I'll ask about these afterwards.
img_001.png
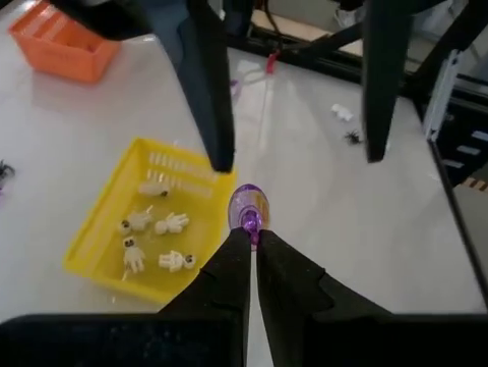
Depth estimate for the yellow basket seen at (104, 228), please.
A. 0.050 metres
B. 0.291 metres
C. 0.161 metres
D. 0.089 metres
B.
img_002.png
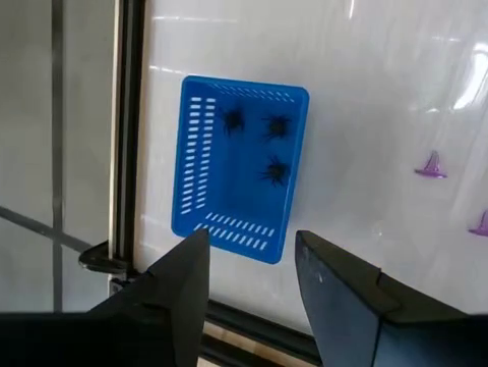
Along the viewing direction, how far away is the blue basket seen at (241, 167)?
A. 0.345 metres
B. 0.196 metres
A.
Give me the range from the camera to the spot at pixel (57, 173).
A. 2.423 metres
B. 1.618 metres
B.
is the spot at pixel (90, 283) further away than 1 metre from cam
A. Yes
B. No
A.
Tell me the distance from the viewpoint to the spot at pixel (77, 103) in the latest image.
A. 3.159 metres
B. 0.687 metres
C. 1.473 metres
C.
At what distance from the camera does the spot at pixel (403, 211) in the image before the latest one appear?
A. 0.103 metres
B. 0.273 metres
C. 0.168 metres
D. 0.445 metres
D.
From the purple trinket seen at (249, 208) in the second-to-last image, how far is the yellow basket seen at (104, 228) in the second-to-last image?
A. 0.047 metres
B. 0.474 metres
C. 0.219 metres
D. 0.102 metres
C.
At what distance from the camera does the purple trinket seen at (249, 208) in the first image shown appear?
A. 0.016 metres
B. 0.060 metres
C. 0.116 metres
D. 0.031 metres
C.
